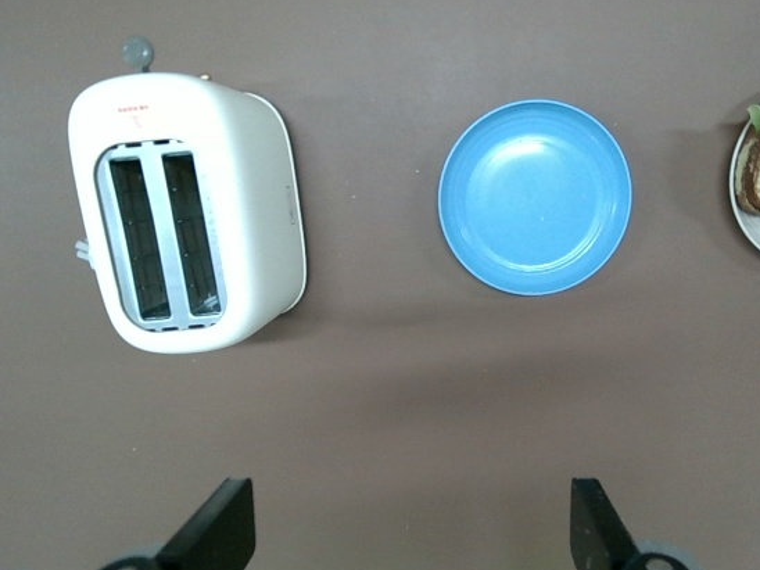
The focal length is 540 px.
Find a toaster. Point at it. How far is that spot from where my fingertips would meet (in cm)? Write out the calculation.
Where the fingertips would meet: at (414, 489), depth ≈ 16.4 cm
Toaster: at (183, 162), depth ≈ 44.7 cm
Forward = object depth − fingertip depth = 44.7 − 16.4 = 28.3 cm
Right of the fingertips ≈ -21.1 cm
Down from the fingertips ≈ -16.5 cm
Straight-line distance = √(forward² + right² + down²) = √(28.3² + (-21.1)² + (-16.5)²) = 39.0 cm
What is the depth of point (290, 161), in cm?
54.6
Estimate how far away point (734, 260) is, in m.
0.587
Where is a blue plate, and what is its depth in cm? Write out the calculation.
Position in the image: (534, 193)
Edge pixels: (535, 100), (535, 294)
Span in the image = 294 − 100 = 194 px
Actual span ≈ 19.9 cm
Distance = focal length × actual span ÷ span in the image = 540 × 19.9 ÷ 194 = 55.4 cm
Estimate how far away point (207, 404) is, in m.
0.625
